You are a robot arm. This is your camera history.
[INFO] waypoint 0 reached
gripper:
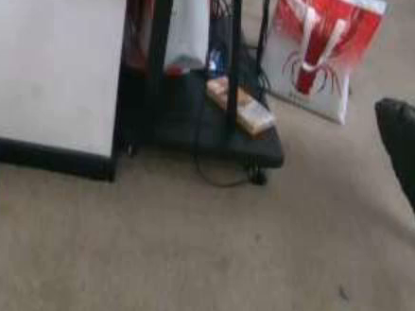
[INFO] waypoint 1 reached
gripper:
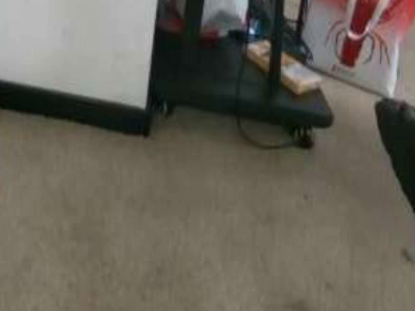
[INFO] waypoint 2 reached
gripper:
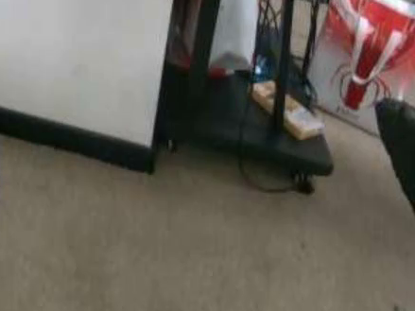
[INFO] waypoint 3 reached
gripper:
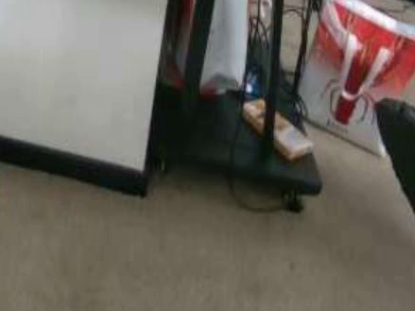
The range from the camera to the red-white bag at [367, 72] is 133.2 cm.
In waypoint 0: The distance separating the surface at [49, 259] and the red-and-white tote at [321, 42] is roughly 89.7 cm.
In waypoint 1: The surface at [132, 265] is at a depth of 70.0 cm.
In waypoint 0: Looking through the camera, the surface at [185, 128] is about 109.2 cm away.
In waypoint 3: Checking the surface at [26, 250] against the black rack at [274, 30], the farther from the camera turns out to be the black rack at [274, 30].
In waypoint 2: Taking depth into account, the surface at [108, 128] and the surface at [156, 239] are 21.2 cm apart.
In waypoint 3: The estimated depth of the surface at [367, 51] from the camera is 132.3 cm.
